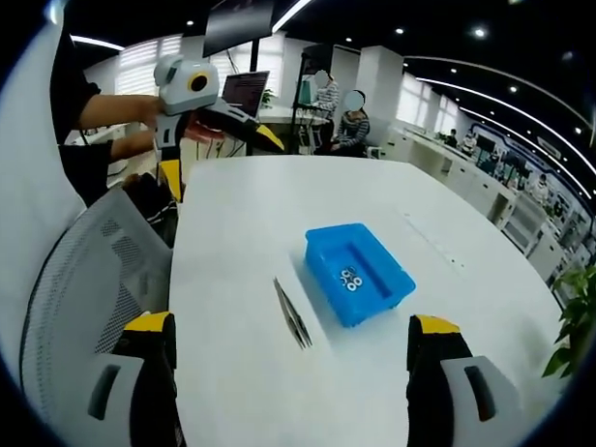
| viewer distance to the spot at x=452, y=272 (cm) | 36.4 |
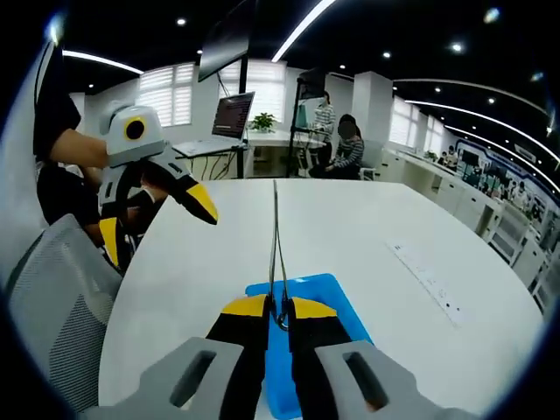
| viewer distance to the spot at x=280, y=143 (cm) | 204.5 |
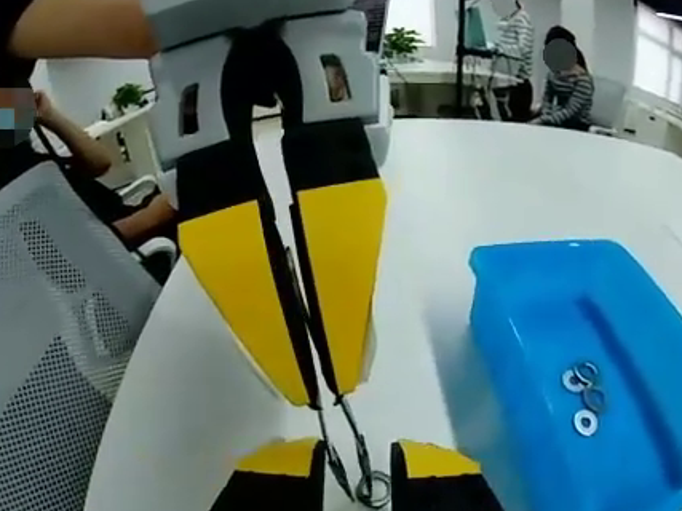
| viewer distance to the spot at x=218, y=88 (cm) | 9.2 |
